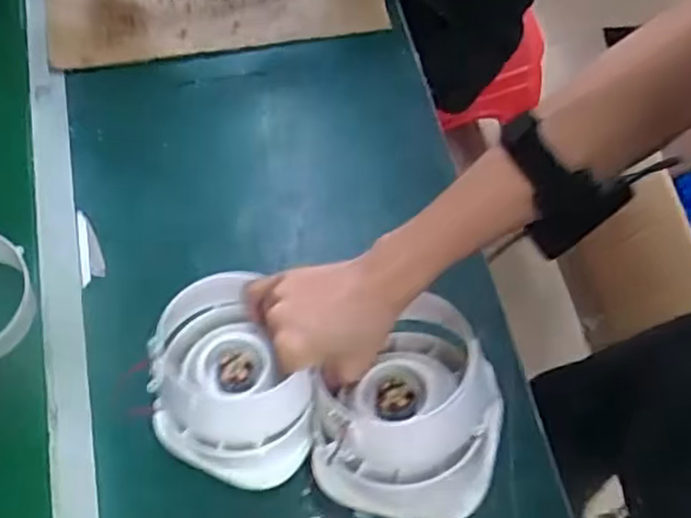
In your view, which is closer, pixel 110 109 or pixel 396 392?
pixel 396 392

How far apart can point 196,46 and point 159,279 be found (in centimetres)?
28.3

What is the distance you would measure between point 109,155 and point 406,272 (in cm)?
39.9

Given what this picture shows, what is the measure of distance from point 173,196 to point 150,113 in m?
0.104

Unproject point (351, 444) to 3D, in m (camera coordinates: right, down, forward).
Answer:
(0.004, 0.136, 0.518)

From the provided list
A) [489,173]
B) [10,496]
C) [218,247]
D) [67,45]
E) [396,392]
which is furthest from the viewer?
[10,496]

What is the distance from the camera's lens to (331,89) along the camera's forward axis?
787 mm

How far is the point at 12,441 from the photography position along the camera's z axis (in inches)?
41.09

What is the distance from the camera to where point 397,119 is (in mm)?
765

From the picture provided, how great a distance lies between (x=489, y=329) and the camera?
2.223ft

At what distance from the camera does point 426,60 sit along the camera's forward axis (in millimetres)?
990

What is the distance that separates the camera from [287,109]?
2.529 ft

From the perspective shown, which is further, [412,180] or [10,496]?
[10,496]

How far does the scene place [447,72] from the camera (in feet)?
3.346

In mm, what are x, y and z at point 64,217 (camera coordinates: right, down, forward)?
(-286, -43, 699)

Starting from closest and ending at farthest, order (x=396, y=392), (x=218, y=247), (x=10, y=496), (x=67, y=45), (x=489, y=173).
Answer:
(x=489, y=173)
(x=396, y=392)
(x=218, y=247)
(x=67, y=45)
(x=10, y=496)

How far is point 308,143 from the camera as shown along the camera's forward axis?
2.472 ft

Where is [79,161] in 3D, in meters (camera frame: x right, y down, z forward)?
(-0.277, -0.102, 0.718)

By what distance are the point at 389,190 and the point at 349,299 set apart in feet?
0.895

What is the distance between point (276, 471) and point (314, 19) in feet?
1.695

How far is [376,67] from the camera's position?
805 millimetres

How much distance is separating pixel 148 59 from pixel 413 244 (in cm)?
47.4
